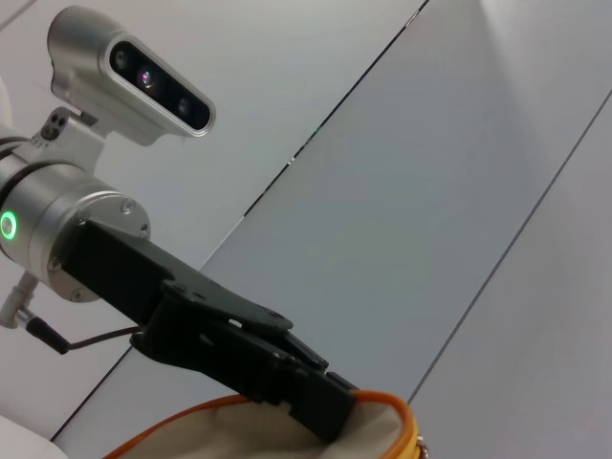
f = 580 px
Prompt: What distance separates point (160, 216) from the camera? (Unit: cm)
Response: 85.4 centimeters.

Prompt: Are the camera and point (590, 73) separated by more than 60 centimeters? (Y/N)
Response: Y.

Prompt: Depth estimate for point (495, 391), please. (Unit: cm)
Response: 58.6 centimeters.

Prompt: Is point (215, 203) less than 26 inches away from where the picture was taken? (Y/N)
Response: N.

